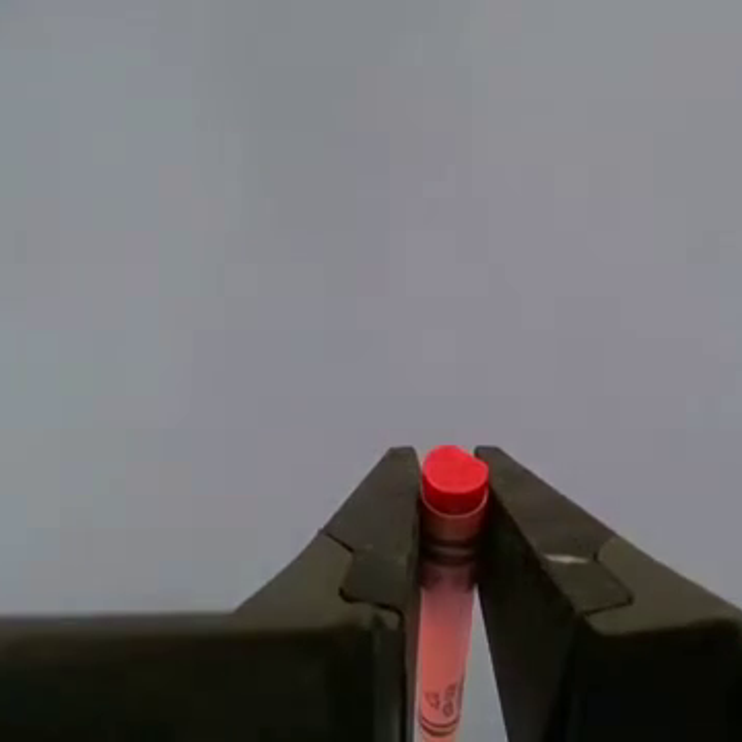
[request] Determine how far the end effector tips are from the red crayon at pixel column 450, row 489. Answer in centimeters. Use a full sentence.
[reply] The red crayon at pixel column 450, row 489 is located 2 centimeters from the end effector's fingertips.
